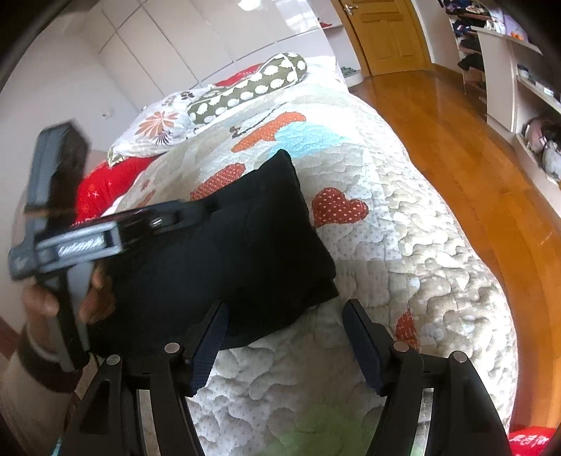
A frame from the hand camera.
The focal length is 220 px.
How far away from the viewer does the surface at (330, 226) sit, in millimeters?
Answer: 155 mm
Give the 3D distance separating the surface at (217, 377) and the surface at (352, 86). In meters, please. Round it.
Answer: 2.59 m
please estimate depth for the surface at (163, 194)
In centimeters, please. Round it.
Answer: 37 cm
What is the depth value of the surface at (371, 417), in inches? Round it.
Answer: 3 in
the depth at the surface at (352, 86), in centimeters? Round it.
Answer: 176 cm
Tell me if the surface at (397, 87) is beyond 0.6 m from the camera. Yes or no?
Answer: yes
